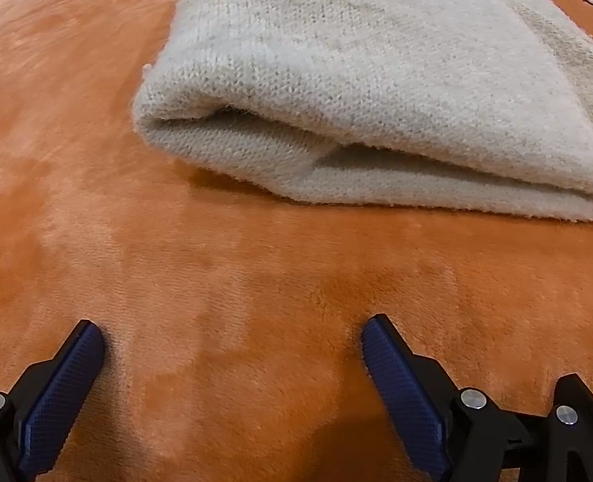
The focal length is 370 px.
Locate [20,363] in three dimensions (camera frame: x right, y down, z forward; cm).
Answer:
(-8.6, 4.1, 8.9)

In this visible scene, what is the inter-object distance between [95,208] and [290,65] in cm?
8.9

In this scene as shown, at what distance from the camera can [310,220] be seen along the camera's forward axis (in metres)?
0.132

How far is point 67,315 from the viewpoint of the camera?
101mm

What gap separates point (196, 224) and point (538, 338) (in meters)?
0.134

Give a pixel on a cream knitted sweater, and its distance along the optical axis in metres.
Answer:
(388, 63), 0.106 metres

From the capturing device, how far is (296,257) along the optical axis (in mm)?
123

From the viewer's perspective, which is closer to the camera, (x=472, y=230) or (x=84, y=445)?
(x=84, y=445)

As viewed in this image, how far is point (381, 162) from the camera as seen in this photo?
0.420ft

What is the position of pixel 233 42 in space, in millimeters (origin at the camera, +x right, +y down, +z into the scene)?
(-17, -57, 95)

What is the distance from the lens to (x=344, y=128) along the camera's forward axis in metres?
0.105

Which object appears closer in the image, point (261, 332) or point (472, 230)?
point (261, 332)

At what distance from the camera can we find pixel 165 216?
0.127m

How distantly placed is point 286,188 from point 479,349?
0.287ft

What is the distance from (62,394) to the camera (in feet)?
0.232

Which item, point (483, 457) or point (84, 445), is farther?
point (84, 445)

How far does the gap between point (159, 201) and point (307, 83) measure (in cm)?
7.0

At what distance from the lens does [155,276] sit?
113 mm
